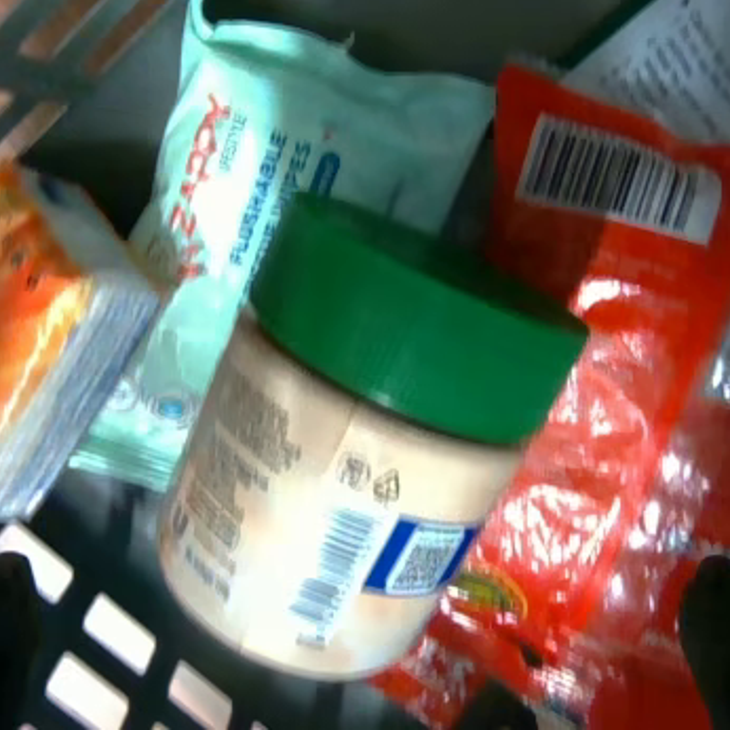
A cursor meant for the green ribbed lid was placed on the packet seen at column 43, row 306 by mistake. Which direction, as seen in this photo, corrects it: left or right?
right
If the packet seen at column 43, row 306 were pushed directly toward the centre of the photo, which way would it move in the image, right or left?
right
